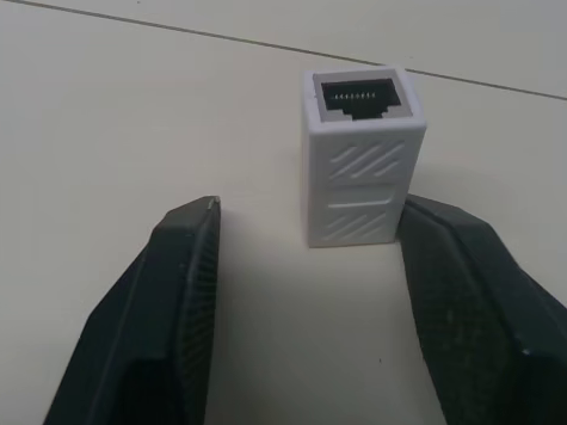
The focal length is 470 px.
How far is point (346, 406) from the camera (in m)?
0.08
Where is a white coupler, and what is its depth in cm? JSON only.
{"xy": [361, 155], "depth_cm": 8.3}
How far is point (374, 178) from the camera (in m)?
0.09
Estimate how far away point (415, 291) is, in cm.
9.1
